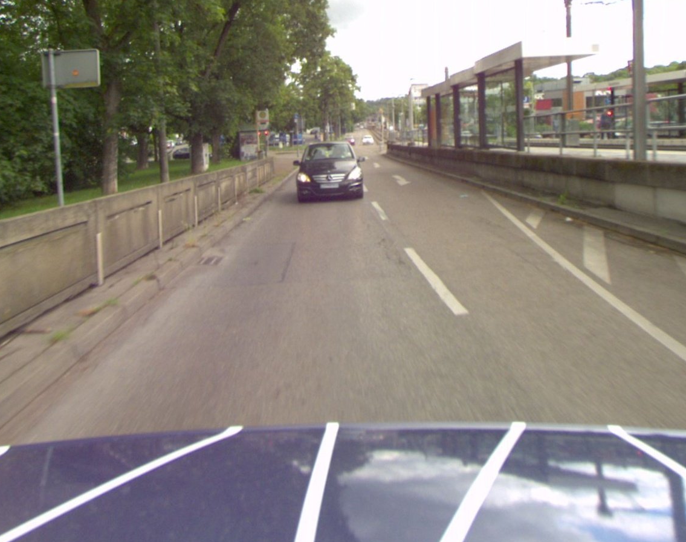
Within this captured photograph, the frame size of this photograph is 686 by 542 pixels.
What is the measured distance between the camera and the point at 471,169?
18157 mm

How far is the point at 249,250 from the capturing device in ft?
29.7

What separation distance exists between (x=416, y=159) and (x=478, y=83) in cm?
1385

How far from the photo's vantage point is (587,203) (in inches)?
397

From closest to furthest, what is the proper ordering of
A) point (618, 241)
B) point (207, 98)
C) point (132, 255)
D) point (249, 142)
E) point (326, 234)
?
point (132, 255), point (618, 241), point (326, 234), point (207, 98), point (249, 142)

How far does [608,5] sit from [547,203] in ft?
51.2

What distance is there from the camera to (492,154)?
17.3 meters

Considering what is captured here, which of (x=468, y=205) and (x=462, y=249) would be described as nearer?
(x=462, y=249)

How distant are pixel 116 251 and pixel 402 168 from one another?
77.9ft

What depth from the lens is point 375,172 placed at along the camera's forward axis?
27496mm

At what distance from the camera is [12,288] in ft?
14.3

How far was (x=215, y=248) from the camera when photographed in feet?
30.2

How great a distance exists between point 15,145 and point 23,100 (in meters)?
1.83

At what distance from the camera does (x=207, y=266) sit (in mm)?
8073

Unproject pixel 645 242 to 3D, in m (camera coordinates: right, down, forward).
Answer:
(4.05, -0.42, 7.53)

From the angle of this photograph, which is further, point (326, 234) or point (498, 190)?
point (498, 190)

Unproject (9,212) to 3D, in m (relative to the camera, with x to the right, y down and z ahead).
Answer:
(-7.28, -1.30, 11.91)

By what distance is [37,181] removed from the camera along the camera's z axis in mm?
12126

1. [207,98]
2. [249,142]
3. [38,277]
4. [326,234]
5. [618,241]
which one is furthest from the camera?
[249,142]

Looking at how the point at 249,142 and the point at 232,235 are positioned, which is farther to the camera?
the point at 249,142

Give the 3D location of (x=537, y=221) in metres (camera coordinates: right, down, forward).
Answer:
(3.60, -0.95, 10.32)

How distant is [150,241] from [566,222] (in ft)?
22.6

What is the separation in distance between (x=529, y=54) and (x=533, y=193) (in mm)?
3240
